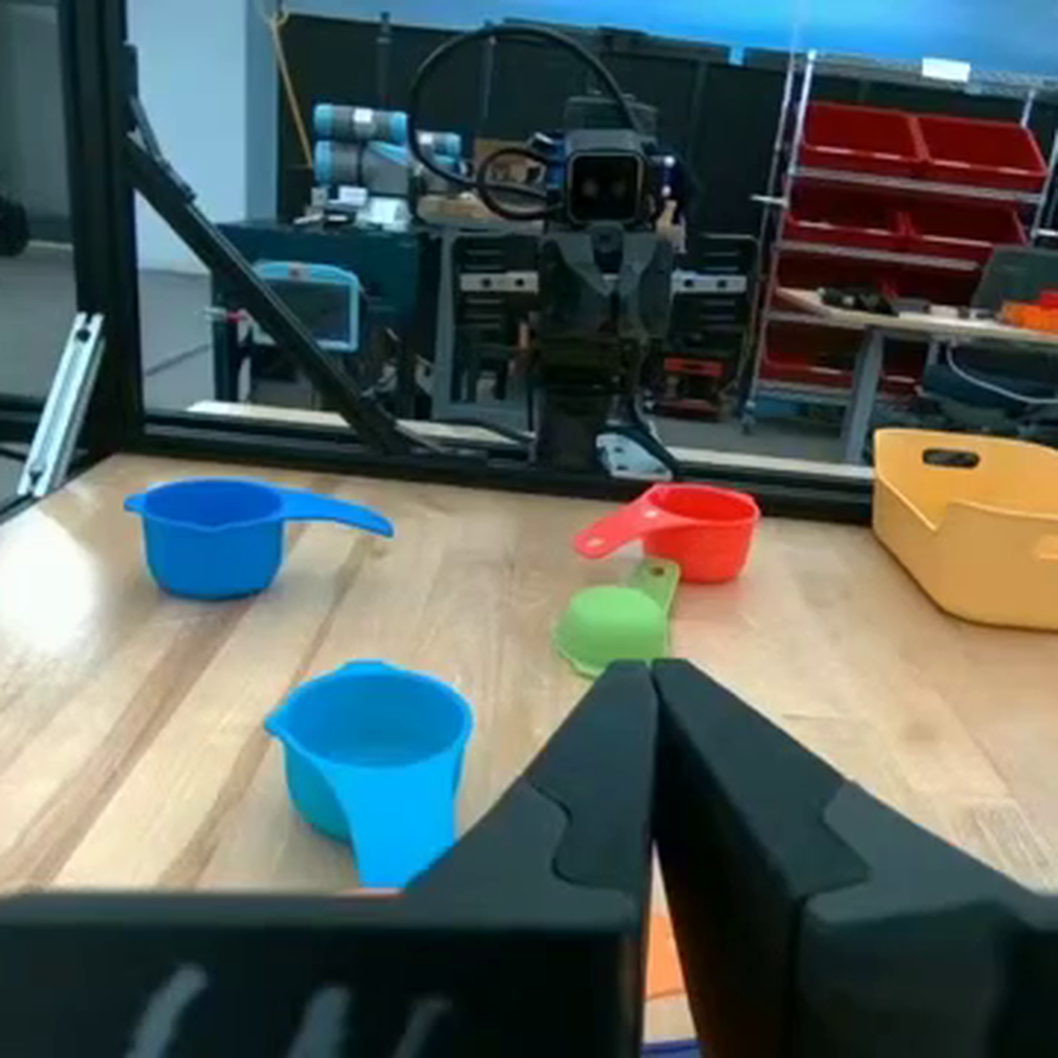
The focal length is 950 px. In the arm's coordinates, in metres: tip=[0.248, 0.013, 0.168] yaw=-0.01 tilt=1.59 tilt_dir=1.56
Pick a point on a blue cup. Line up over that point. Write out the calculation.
Blue cup: at (198, 556)
Spot straight below the gripper: below the picture
Error right in the picture ≈ -0.185 m
Error up in the picture ≈ 0.373 m
Picture right, in the arm's axes = (cos(yaw), sin(yaw)) = (cos(-0.01), sin(-0.01)) = (1.000, -0.010)
Picture up, in the arm's axes = (-sin(yaw), cos(yaw)) = (0.010, 1.000)
Move = error right * picture right + error up * picture up = -0.185 * (1.000, -0.010) + 0.373 * (0.010, 1.000) = (-0.181, 0.375) m
New position = tip + move = (0.248, 0.013) + (-0.181, 0.375) = (0.067, 0.388) m
Distance to move = sqrt((-0.181)^2 + 0.375^2) = 0.416 m
Lined up before the move (within 0.02 m)? 0.416 >= 0.02, so no
